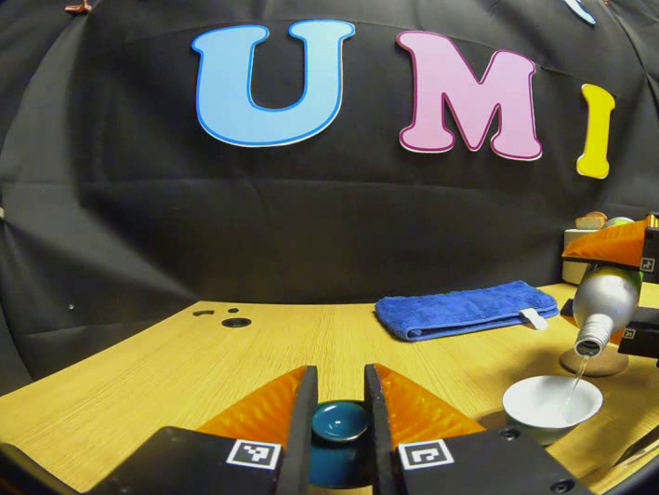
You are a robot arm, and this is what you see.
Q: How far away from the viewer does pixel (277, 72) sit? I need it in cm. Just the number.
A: 47.9
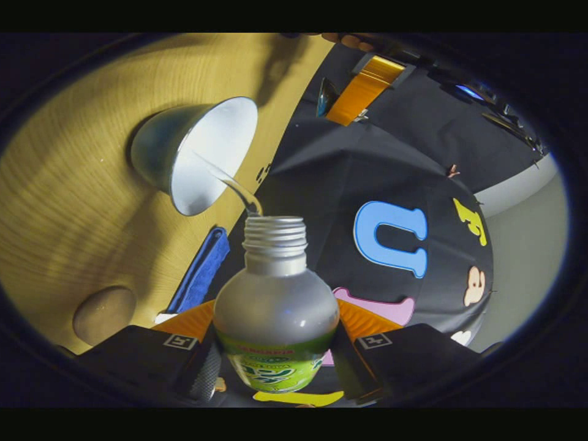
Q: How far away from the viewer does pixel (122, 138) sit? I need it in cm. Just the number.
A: 6.3
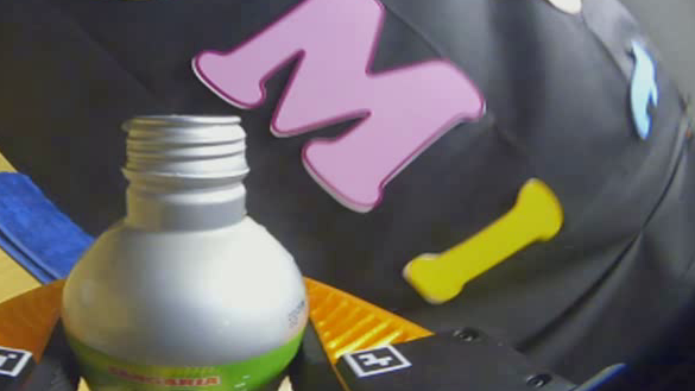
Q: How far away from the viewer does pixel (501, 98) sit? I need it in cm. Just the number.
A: 63.7
